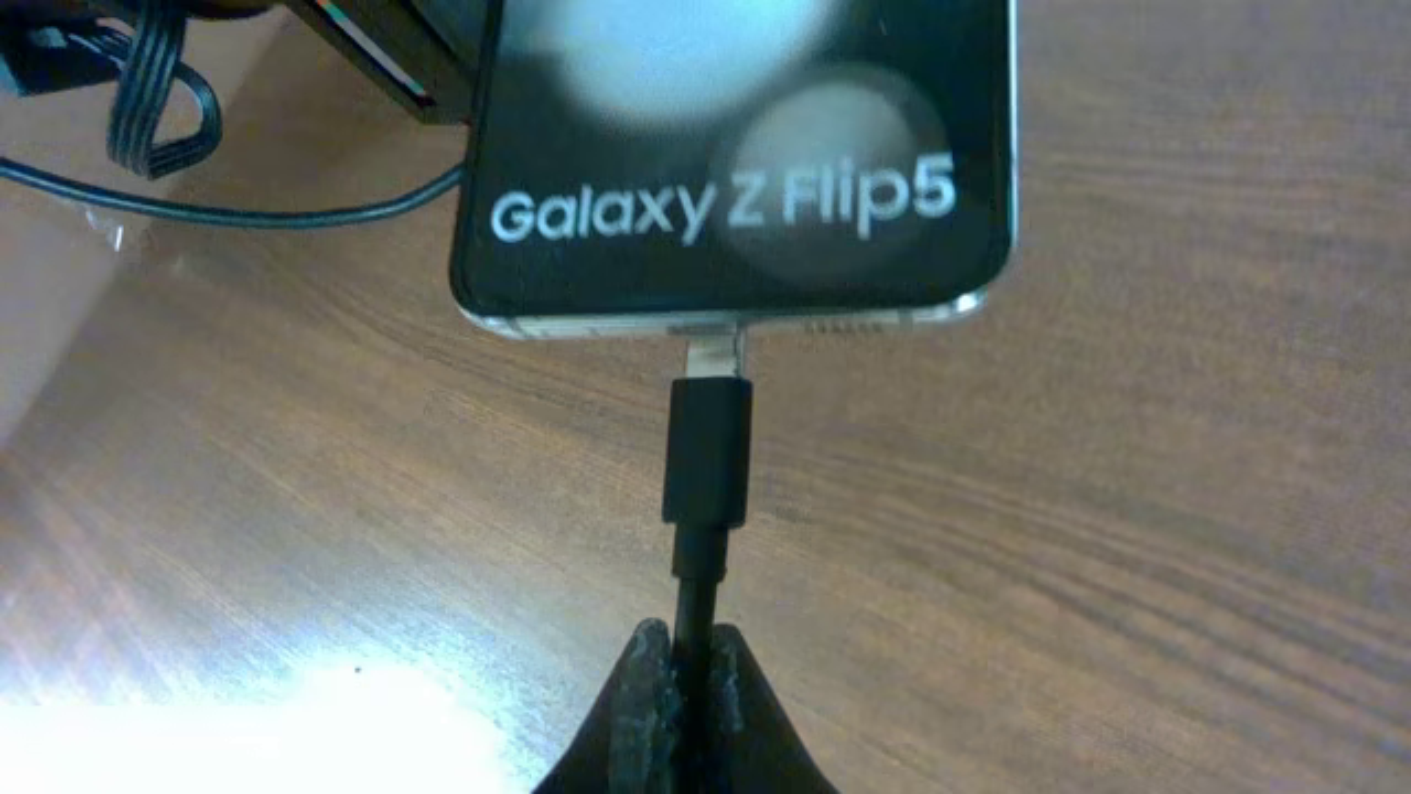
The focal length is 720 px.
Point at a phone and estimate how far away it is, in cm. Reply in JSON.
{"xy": [741, 155], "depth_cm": 8.8}
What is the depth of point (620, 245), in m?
0.09
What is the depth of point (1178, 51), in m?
0.30
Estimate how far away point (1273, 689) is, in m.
0.21
